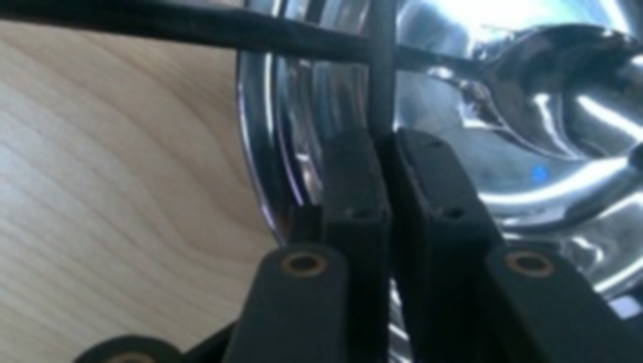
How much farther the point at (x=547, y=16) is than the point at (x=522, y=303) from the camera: 72 millimeters.
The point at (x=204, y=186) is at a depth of 165 millimeters.
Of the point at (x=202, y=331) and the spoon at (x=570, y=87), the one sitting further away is the point at (x=202, y=331).
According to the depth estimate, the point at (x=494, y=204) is 158 millimeters from the camera.
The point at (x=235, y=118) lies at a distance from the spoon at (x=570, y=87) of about 90 millimeters.
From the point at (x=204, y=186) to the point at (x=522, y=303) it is 117 millimeters.
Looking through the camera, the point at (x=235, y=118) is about 160 millimeters away.
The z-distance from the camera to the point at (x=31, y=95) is 160 millimeters.
